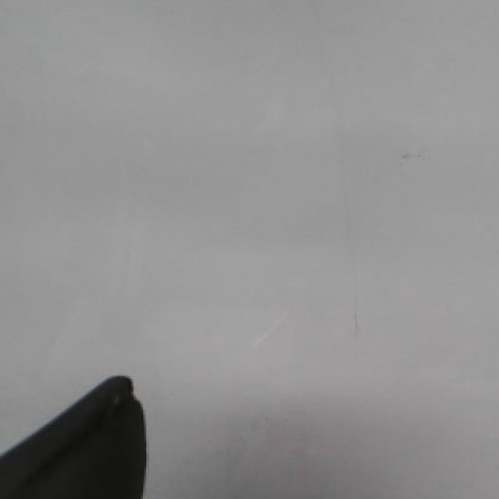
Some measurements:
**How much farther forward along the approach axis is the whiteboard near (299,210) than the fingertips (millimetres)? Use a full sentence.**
The remaining forward travel before the fingers are even with the whiteboard is 183 millimeters.

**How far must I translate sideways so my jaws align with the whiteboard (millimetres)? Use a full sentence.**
Seen from the wrist camera, the whiteboard is offset from the fingertips by 15 millimeters left.

